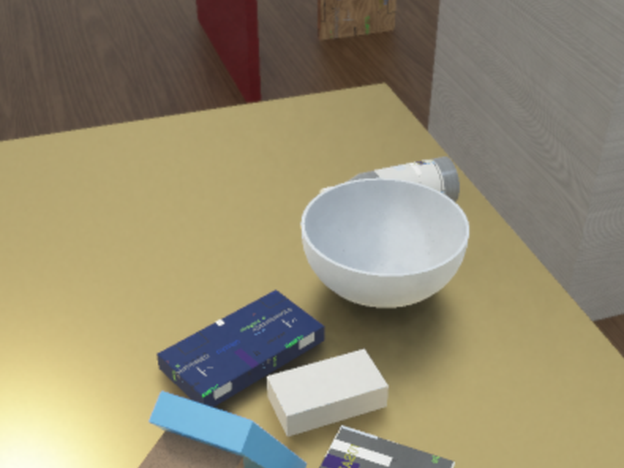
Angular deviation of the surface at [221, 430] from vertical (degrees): 58 deg
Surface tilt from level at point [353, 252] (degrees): 36 deg
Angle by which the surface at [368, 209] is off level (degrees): 68 deg
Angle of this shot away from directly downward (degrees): 54 deg
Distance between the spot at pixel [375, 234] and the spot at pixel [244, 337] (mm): 163 mm
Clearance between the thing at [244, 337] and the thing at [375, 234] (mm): 26 mm
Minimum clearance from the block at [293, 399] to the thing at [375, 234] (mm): 41 mm
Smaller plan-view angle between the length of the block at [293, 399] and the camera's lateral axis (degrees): 22 deg
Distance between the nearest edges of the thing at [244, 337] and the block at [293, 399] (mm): 17 mm
